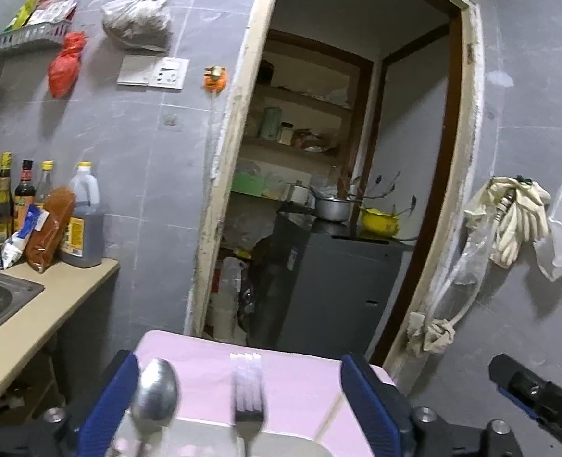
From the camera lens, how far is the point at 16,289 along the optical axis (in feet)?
1.311

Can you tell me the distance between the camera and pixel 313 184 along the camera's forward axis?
6.956 feet

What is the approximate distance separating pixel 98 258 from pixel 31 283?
0.203m

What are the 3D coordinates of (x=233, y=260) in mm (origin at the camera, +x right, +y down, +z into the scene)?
(-287, 192, 1769)

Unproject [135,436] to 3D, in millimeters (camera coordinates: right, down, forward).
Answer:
(-99, 143, 150)

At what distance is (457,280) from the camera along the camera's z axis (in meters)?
0.732

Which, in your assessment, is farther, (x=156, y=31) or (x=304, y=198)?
(x=304, y=198)

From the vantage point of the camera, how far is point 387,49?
67.83 inches

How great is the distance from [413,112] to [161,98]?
4.310 feet

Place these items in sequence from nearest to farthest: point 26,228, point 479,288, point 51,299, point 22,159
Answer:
1. point 51,299
2. point 26,228
3. point 22,159
4. point 479,288

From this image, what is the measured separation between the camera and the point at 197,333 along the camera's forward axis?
0.795 m

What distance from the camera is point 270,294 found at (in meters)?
1.459

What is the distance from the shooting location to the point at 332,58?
6.125 ft

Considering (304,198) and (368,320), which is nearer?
(368,320)

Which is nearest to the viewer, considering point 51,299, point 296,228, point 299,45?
point 51,299

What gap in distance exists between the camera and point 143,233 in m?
0.696

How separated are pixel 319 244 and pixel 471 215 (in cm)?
59.6

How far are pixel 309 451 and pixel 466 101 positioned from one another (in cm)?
107.3

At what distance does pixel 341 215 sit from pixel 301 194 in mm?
563

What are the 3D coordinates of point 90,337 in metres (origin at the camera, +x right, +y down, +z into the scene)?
(-0.571, 0.314, 0.712)

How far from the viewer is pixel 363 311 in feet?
4.233

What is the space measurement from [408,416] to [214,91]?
0.729 meters
